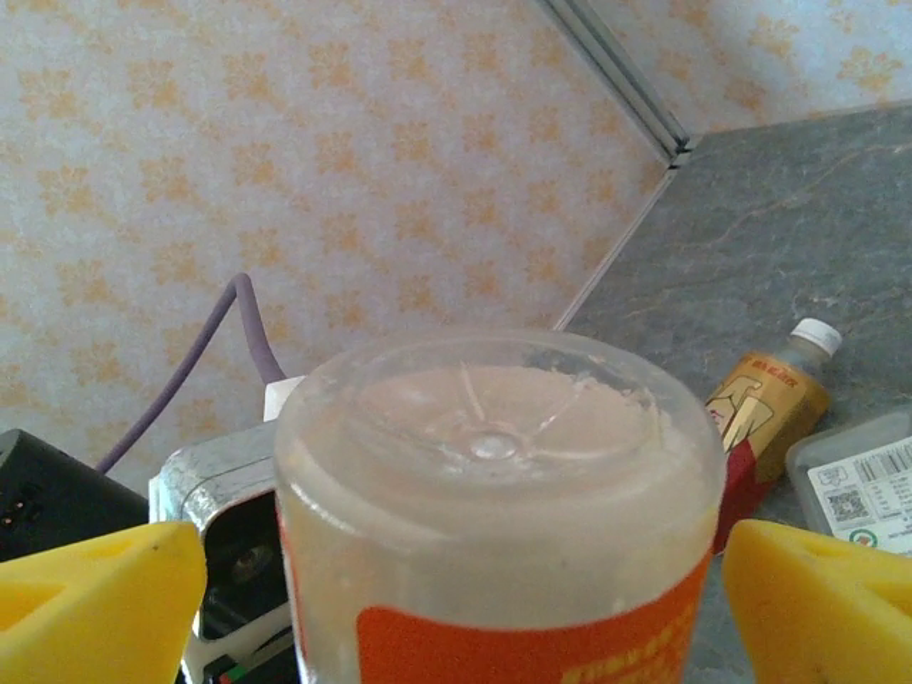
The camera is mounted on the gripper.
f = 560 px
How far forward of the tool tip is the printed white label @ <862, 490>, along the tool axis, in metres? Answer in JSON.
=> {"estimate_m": 0.173}
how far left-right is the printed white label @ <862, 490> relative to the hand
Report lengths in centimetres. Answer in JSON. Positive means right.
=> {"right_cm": 22.5}
